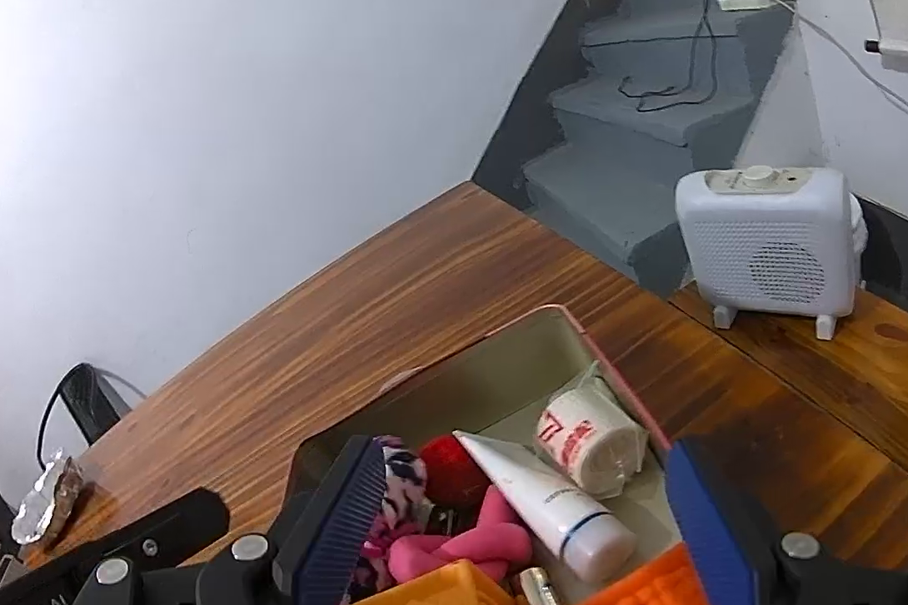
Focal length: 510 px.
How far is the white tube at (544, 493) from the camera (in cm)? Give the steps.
True size ≈ 2.5 cm
Edge pixels: (522, 519), (562, 475)
Size in the image = sqrt((562 - 522)^2 + (519 - 475)^2) = 59 px
Depth = focal length * true size / size in the image = 510 * 2.5 / 59 = 21.6 cm
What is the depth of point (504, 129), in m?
1.815
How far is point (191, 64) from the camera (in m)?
1.359
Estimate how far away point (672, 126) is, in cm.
110.1
